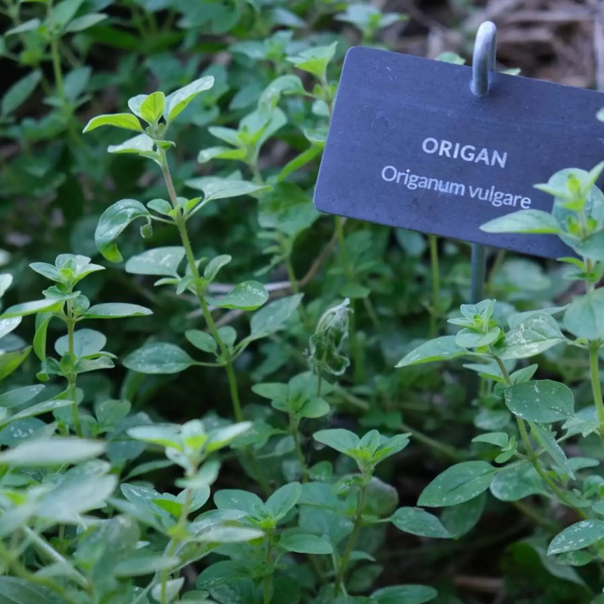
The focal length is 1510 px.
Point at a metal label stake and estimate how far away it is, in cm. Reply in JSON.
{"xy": [482, 90], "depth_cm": 45.1}
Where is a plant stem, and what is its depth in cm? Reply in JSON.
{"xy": [200, 291], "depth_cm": 43.6}
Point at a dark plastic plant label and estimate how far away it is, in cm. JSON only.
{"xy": [453, 147], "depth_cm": 45.7}
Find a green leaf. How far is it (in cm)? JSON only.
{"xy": [51, 452], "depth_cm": 32.1}
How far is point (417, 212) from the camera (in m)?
0.461
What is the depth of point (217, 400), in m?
0.586
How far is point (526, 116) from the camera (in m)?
0.452
